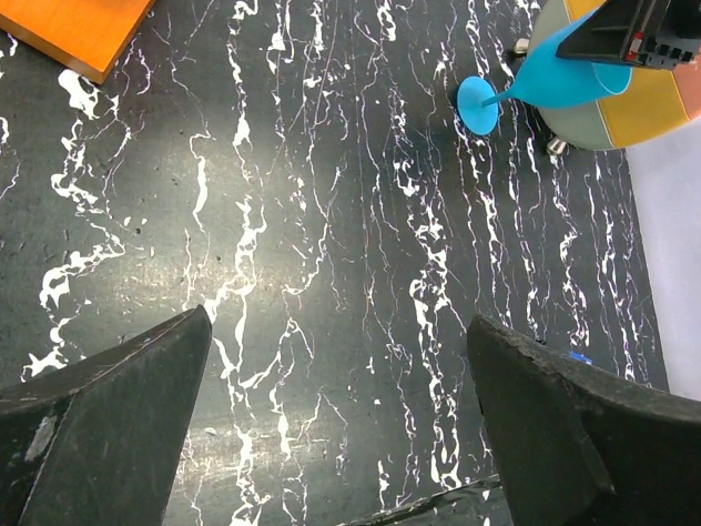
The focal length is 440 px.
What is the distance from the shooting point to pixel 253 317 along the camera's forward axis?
359mm

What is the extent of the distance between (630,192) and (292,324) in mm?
695

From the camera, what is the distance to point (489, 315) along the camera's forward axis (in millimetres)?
515

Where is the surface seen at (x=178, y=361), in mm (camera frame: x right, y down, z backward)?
(-49, 28, -121)

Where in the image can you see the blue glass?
(555,77)

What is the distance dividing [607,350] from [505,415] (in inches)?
24.89

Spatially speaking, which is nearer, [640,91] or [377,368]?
[377,368]

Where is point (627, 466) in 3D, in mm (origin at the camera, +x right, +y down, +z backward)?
(41, 31, -65)

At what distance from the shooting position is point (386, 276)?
0.442 m

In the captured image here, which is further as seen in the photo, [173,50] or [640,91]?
[640,91]

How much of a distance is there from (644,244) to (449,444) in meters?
0.575

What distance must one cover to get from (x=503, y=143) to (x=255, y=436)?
18.90 inches

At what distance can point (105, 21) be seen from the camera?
31.6 cm

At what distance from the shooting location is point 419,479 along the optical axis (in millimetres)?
420

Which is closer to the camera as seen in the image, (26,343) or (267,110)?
(26,343)

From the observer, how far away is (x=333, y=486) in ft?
1.215

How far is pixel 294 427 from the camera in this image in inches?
14.24

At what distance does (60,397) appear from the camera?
0.243 ft
